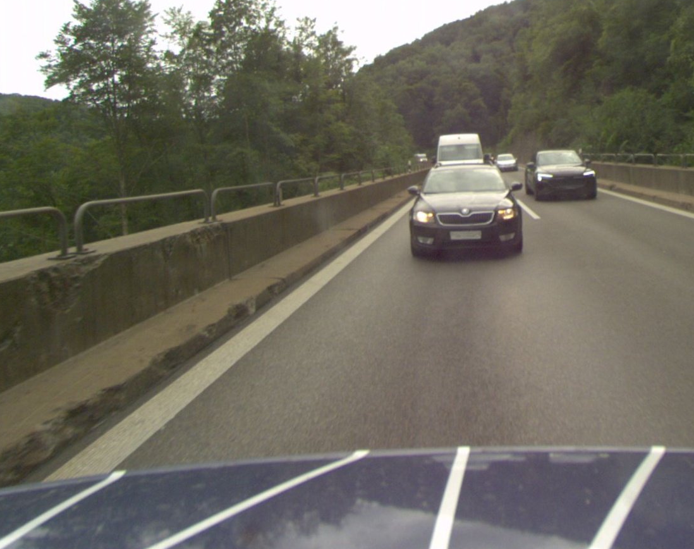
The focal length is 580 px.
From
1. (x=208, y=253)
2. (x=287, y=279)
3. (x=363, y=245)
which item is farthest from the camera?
(x=363, y=245)

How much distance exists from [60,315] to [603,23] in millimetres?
48607

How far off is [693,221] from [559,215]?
348 cm

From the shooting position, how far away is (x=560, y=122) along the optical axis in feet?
157

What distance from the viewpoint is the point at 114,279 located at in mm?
5459

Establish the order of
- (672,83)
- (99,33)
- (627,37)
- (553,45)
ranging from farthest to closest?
(553,45), (99,33), (627,37), (672,83)

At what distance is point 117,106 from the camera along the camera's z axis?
50.0 metres

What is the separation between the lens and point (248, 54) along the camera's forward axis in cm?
5149

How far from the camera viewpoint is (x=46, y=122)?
49451mm

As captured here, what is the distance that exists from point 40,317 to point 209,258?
2.59 metres

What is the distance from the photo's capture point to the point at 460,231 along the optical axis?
8.21m

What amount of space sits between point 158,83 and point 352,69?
1318 inches

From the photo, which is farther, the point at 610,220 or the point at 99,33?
the point at 99,33

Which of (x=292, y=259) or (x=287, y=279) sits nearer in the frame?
(x=287, y=279)

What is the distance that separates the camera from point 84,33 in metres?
46.4

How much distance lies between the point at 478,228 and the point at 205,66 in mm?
52845

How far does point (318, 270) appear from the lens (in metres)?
9.11

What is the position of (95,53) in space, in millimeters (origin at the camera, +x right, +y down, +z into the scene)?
(-18333, -16675, 45500)

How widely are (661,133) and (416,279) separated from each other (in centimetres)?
3374

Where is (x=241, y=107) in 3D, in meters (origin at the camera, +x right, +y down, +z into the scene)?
(-9.33, -15.50, 54.73)

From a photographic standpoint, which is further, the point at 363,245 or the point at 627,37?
the point at 627,37

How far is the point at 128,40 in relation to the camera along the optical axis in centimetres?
4550

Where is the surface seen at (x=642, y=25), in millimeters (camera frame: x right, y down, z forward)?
(24617, -20251, 41489)
